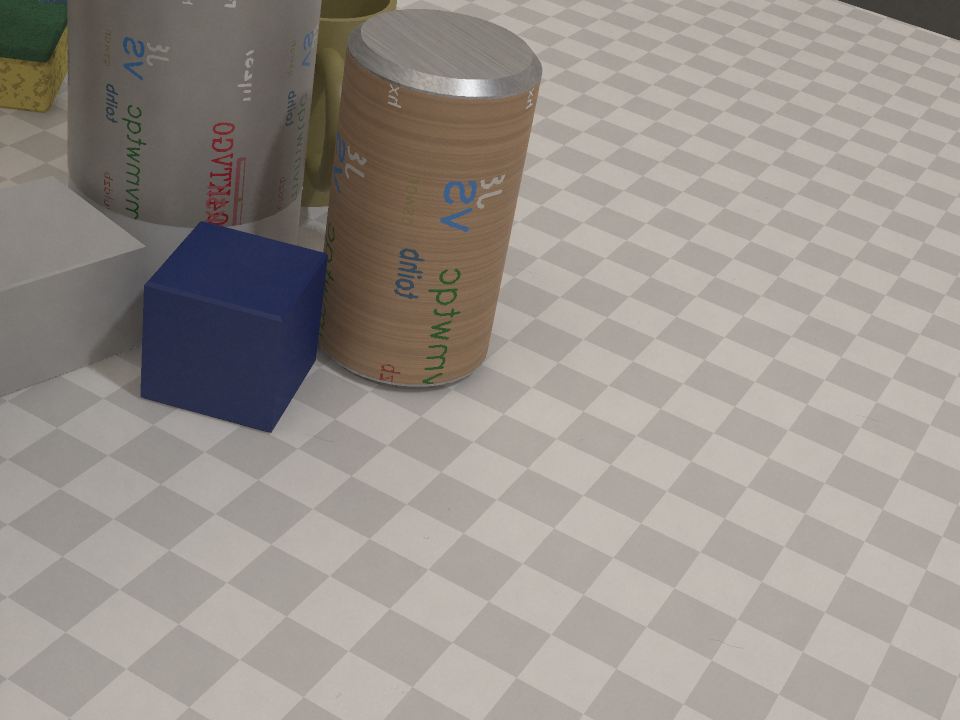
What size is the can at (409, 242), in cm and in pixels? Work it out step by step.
Real span ≈ 13.3 cm
Endpoints: (383, 384), (453, 12)
Apparent span = √((453 - 383)² + (384 - 12)²) = 379 px
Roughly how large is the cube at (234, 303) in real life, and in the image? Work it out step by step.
Real span ≈ 6.5 cm
Endpoints: (206, 415), (253, 234)
Apparent span = √((253 - 206)² + (415 - 234)²) = 187 px
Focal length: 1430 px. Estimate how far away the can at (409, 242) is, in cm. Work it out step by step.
Distance from the camera = focal length · real span / apparent span = 1430 · 13.3 / 379 = 50.2 cm
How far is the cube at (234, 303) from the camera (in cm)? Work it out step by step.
Distance from the camera = focal length · real span / apparent span = 1430 · 6.5 / 187 = 49.7 cm
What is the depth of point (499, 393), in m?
0.528
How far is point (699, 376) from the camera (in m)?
0.559
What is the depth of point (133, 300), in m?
0.502
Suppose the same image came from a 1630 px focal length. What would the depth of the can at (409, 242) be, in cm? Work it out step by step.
Distance from the camera = focal length · real span / apparent span = 1630 · 13.3 / 379 = 57.2 cm
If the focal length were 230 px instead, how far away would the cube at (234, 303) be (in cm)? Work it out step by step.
Distance from the camera = focal length · real span / apparent span = 230 · 6.5 / 187 = 8.0 cm
